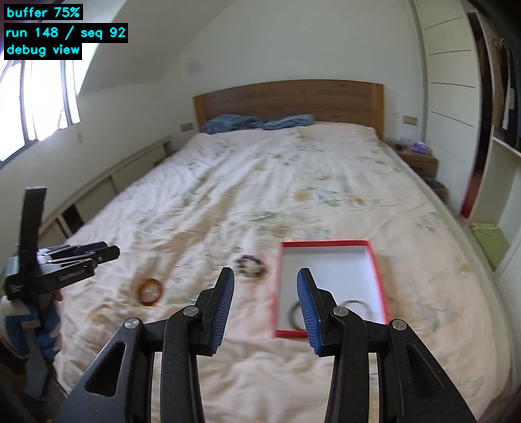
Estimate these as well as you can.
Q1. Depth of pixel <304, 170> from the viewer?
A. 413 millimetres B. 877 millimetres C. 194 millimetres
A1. B

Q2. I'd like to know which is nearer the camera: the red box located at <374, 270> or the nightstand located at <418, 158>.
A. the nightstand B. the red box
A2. B

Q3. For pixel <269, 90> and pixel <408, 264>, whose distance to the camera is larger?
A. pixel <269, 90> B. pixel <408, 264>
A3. A

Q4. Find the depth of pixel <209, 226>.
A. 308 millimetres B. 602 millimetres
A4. B

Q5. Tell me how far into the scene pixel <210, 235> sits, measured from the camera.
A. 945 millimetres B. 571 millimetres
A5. B

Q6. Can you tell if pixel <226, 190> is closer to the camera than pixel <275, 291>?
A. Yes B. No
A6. B

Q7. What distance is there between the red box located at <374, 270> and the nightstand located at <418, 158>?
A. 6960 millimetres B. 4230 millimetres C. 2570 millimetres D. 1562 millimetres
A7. D

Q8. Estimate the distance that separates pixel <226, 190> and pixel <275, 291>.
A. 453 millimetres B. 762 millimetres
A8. A

